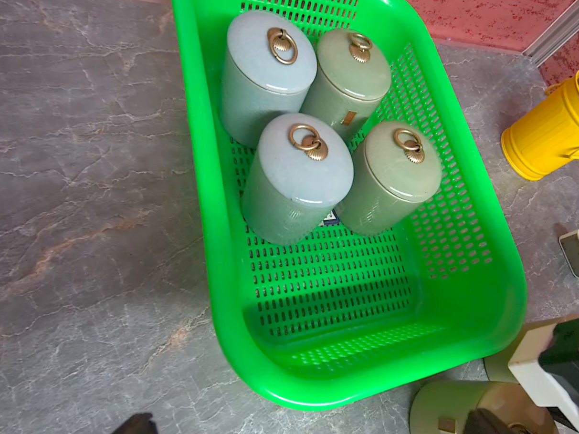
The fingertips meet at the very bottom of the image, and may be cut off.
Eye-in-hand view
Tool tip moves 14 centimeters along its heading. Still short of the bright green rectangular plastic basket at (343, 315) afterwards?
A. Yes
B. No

A

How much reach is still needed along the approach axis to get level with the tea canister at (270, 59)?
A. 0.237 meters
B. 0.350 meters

A

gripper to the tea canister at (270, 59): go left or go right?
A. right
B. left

B

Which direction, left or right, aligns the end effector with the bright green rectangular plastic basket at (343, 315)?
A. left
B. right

B

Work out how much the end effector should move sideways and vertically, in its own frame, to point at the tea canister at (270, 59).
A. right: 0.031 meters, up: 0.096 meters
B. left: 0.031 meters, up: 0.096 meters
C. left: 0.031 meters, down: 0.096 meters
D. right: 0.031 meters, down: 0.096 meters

B

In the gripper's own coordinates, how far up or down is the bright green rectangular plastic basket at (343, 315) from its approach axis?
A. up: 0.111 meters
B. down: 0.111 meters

B

